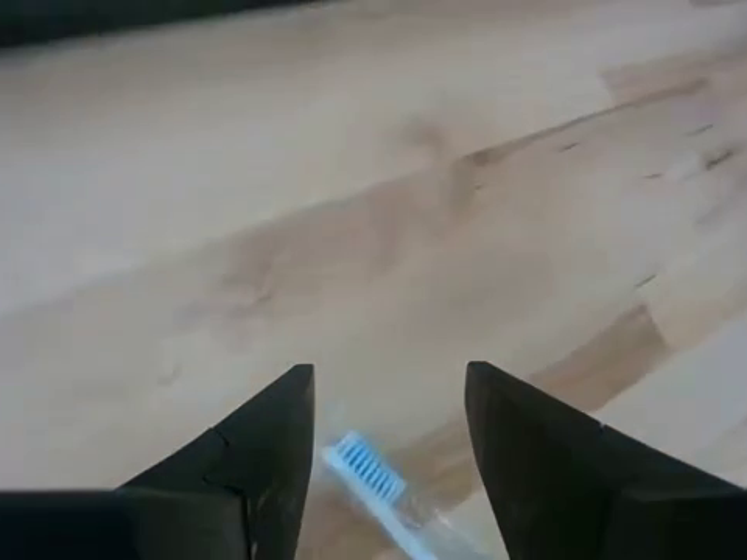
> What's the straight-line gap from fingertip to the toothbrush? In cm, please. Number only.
8.4
